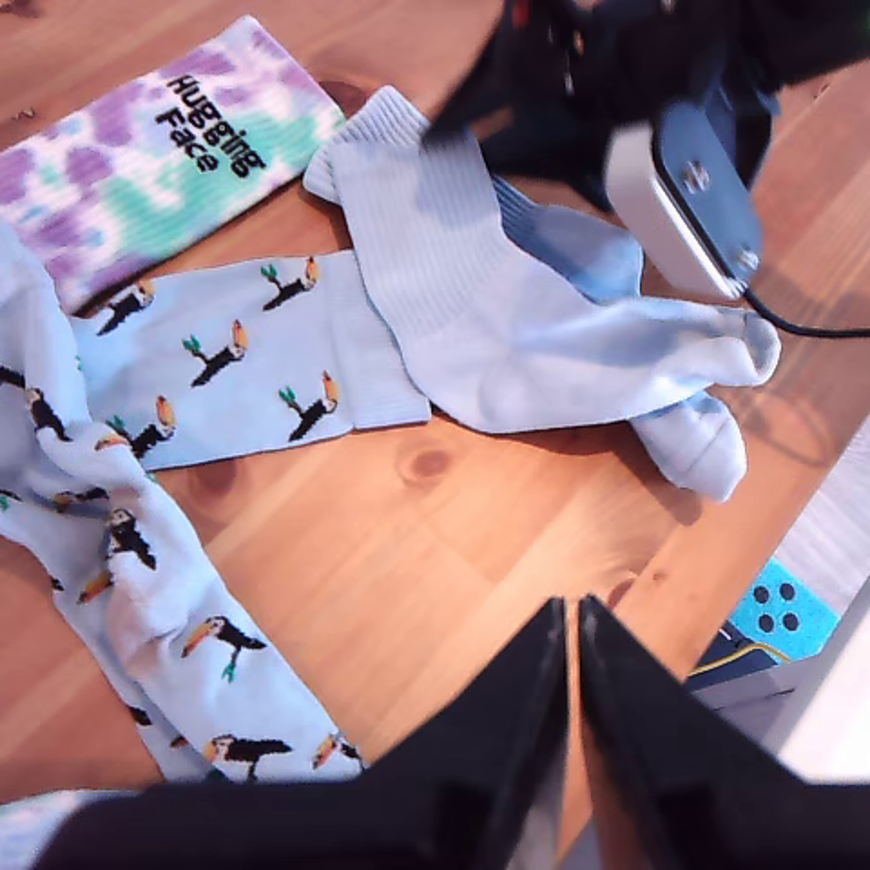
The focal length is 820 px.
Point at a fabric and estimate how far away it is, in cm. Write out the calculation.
Pixel: (183, 145)
Endpoints: (112, 91), (195, 239)
Size in pixels = sqrt((195 - 112)**2 + (239 - 91)**2) = 170 px
Physical size ~ 7.4 cm
Depth = focal length * physical size / size in pixels = 820 * 7.4 / 170 = 35.7 cm
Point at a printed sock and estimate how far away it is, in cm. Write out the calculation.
Pixel: (261, 354)
Endpoints: (232, 265), (267, 451)
Size in pixels = sqrt((267 - 232)**2 + (451 - 265)**2) = 189 px
Physical size ~ 7.9 cm
Depth = focal length * physical size / size in pixels = 820 * 7.9 / 189 = 34.3 cm
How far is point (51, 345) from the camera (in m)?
0.28
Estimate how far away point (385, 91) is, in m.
0.38
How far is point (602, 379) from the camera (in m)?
0.33
